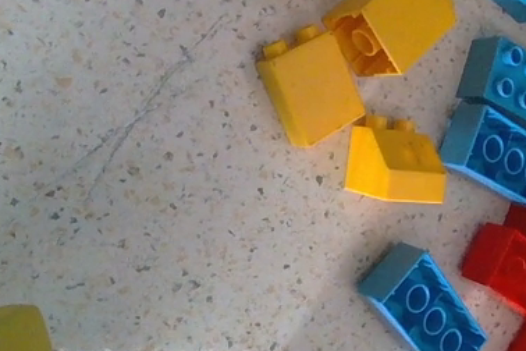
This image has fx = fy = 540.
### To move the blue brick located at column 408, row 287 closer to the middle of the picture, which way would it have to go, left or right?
Left

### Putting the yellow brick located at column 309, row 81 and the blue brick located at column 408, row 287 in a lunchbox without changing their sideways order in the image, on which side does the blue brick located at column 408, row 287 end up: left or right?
Right

